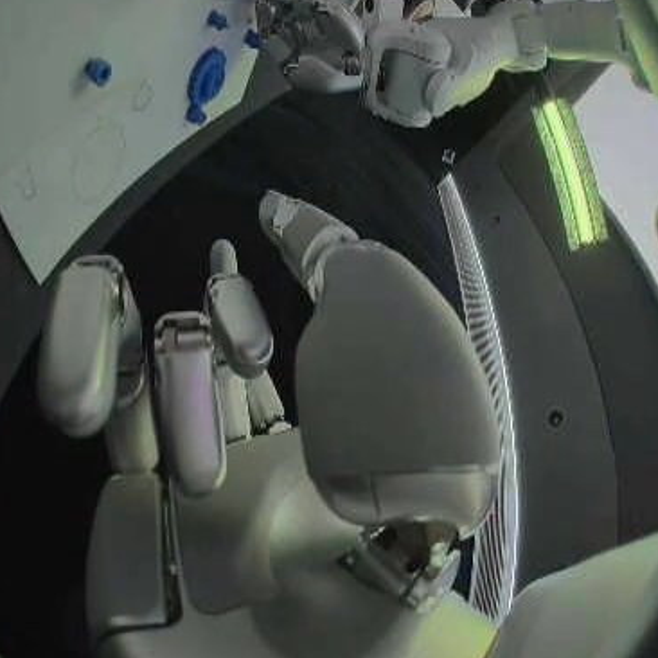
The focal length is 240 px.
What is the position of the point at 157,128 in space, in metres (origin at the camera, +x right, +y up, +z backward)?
(-0.179, 0.169, -0.177)

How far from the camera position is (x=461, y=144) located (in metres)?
2.352

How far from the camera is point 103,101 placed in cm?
8.9

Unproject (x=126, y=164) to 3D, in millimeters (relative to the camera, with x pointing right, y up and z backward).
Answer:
(-199, 128, -161)

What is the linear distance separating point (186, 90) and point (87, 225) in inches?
6.40

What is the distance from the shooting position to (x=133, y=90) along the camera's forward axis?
11.3 cm

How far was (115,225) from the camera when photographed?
0.206m

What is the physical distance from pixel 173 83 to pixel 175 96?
1.8 centimetres

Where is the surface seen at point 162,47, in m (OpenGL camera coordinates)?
(-0.131, 0.184, -0.110)

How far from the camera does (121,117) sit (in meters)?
0.118

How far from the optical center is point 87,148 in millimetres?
100

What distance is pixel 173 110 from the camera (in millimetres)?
185

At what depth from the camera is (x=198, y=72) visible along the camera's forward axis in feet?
0.563

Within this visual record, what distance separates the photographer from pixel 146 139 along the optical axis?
17.1 centimetres
